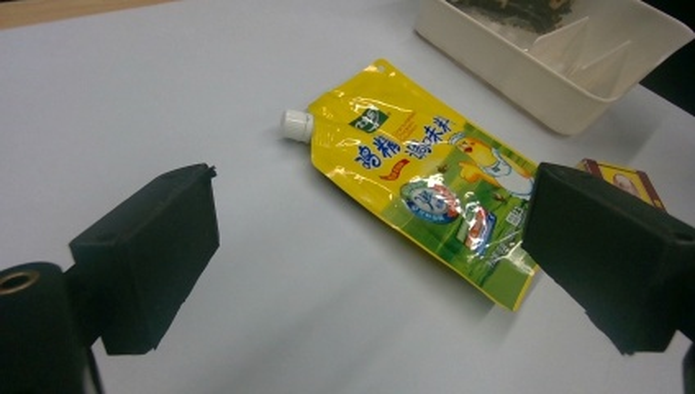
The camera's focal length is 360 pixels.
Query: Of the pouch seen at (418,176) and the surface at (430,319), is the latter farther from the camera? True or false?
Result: False.
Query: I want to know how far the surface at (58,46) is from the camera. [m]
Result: The depth is 0.275 m.
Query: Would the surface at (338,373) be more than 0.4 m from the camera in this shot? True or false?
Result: False.
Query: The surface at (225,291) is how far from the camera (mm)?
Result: 192 mm.
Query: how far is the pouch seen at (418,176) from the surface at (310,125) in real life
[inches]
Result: Straight line: 3.4 in.
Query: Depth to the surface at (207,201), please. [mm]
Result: Roughly 86 mm.
